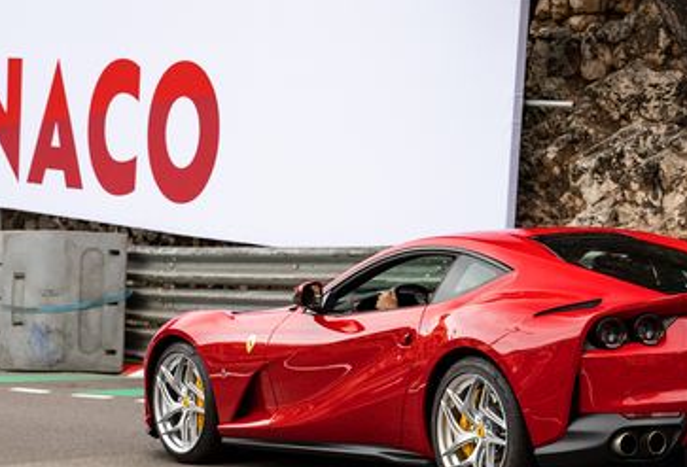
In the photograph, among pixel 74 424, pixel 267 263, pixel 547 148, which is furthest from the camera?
pixel 547 148

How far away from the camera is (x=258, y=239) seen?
16.3 meters

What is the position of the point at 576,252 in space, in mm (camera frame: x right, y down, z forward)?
(1130, 91, 6798)

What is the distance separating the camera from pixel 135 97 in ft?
58.9

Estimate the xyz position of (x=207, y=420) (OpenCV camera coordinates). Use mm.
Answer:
(-788, 1085, 8179)

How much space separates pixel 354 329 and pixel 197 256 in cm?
735

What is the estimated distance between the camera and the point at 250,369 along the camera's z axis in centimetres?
786

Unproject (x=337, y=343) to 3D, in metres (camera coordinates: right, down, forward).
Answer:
(-0.03, 0.57, 7.33)

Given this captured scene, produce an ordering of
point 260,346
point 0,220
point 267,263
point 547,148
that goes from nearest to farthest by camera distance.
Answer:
point 260,346, point 267,263, point 547,148, point 0,220

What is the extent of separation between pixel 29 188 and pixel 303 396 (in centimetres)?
1247

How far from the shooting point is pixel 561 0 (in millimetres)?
17414

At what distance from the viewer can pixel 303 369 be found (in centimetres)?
753

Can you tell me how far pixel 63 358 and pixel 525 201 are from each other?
5.92 metres

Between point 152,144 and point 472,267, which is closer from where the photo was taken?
point 472,267

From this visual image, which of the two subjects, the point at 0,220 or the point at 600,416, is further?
the point at 0,220

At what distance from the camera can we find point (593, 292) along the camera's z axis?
628cm

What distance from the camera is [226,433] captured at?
26.4 feet

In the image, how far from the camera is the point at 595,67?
17.1 metres

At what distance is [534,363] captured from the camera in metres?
6.22

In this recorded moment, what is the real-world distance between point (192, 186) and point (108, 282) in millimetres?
2779

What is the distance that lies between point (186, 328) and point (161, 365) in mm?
344

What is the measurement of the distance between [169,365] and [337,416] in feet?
5.22

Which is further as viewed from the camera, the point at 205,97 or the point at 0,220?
the point at 0,220
